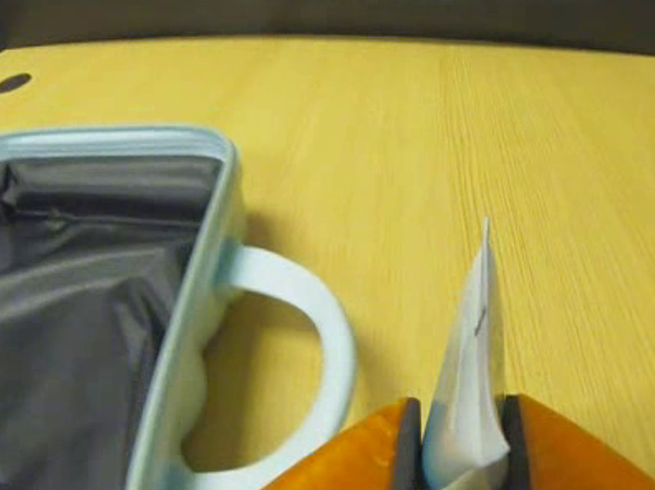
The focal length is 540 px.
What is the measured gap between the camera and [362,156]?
0.397 metres

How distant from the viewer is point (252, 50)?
1.887 feet

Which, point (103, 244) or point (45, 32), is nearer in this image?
point (103, 244)

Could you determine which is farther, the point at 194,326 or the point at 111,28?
the point at 111,28

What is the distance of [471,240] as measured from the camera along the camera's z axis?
31.7 cm

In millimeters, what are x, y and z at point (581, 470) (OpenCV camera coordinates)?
(50, 58, 96)

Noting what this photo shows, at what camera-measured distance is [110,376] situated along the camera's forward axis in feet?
0.825

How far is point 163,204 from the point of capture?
31.4cm

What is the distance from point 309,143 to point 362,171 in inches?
2.42

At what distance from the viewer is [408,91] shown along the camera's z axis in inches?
18.70

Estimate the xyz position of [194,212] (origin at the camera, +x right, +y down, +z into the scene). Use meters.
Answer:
(-0.081, -0.020, 0.315)

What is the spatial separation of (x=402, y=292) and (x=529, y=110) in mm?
265

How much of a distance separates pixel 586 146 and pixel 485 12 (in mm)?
271

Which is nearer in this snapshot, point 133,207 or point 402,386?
point 402,386

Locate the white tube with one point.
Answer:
(468, 379)

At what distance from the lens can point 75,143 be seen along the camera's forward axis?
300 millimetres

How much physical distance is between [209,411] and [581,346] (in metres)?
0.190

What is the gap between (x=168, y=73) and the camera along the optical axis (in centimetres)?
54.3
